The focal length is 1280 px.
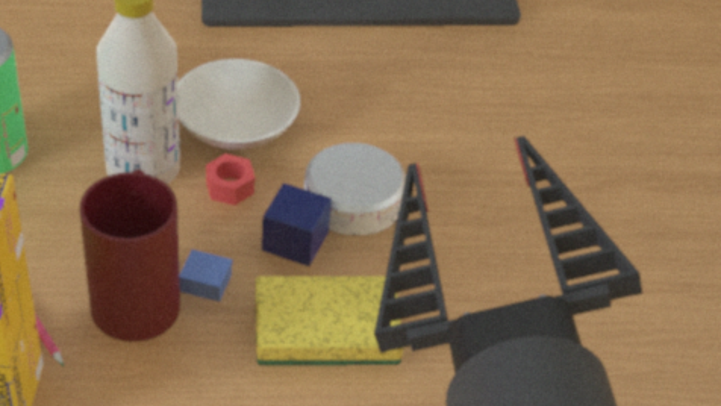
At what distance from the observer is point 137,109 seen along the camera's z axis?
1025 millimetres

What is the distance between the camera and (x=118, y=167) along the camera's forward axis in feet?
3.530

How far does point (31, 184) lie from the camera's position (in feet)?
3.560

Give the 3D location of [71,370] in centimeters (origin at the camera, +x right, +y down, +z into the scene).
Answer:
(-21.8, 12.7, 94.8)

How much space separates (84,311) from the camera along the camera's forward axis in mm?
990

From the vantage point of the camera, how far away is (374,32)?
1.273 metres

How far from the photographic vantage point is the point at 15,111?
1.058m

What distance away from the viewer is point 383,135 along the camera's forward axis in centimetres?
116.6

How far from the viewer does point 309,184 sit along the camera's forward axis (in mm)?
1066

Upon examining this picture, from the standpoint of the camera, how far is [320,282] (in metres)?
1.000
